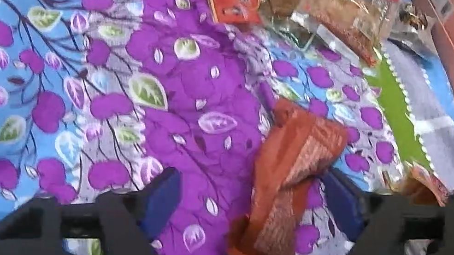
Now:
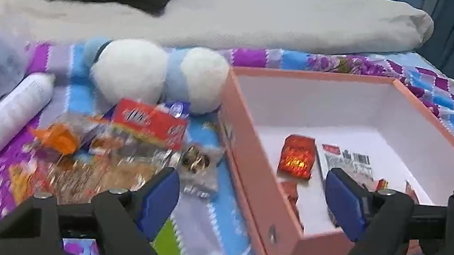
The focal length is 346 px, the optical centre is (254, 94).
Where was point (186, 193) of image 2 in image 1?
[405, 48]
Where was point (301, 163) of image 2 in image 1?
out of view
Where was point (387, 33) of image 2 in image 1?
out of view
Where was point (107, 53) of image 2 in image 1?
out of view
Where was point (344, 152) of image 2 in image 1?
out of view
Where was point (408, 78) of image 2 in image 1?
out of view
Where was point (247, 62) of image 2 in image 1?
out of view
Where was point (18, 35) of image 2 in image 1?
out of view
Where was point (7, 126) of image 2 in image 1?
out of view
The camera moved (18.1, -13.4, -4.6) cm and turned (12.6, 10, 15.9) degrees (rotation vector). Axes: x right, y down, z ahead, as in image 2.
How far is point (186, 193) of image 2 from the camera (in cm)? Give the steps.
In image 1: (405, 48)
Lens distortion: too large to triangulate
Depth by eye: about 43.2 cm
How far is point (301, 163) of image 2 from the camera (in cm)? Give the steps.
In image 1: out of view, so can't triangulate
Depth by eye: about 51.3 cm
